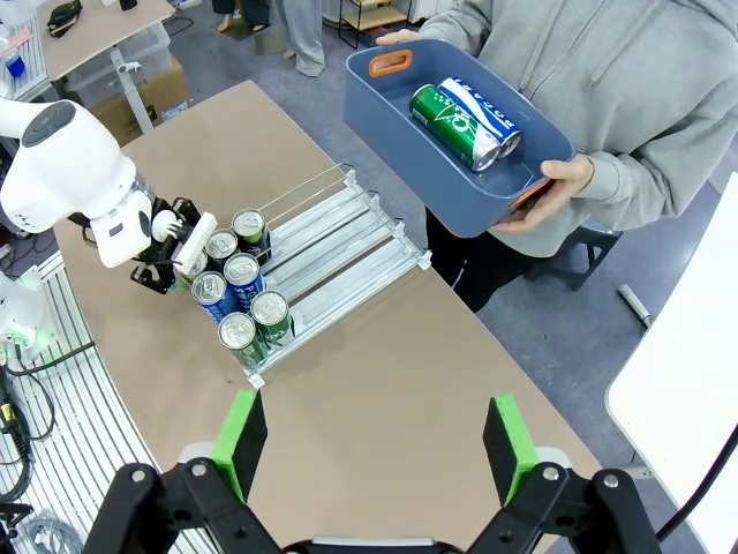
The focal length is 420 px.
The spot at pixel <236, 188> lies at roughly 79.8 cm from the camera.
From the lens, the spot at pixel <560, 327> is about 174.0 cm away.
Of the spot at pixel <156, 423> and the spot at pixel <554, 194>, the one in front from the camera's view is the spot at pixel <554, 194>.
